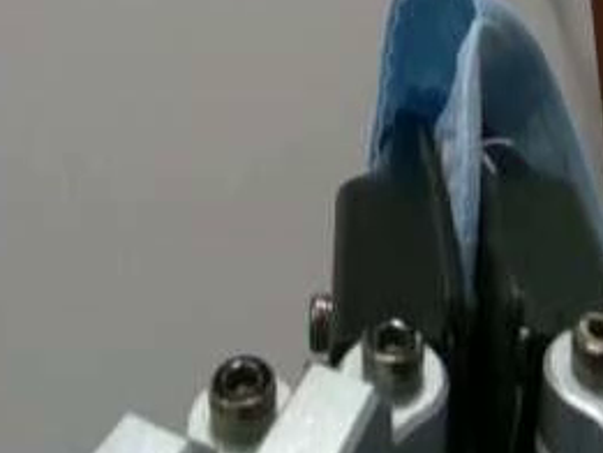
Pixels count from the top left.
Comparing the spot at pixel 246,218 and the spot at pixel 599,38, the more distant object is the spot at pixel 599,38.
The spot at pixel 21,192 is at a depth of 59.1 centimetres.
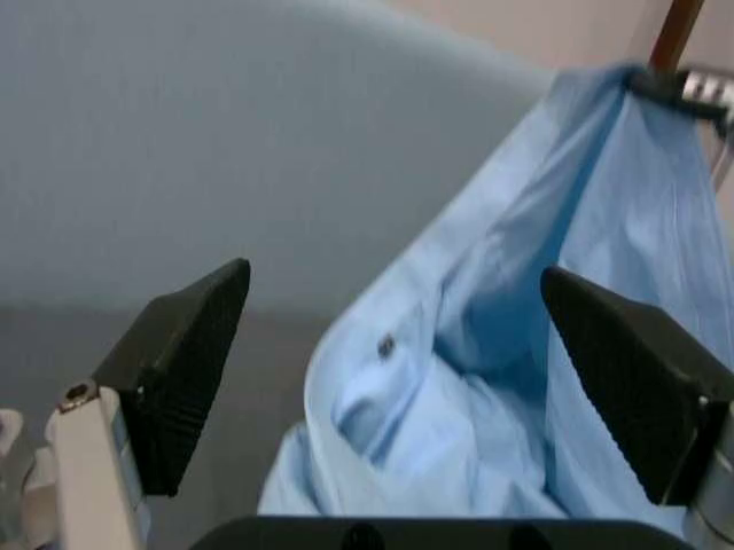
The spot at pixel 524,31 is at a depth of 63.4 centimetres.
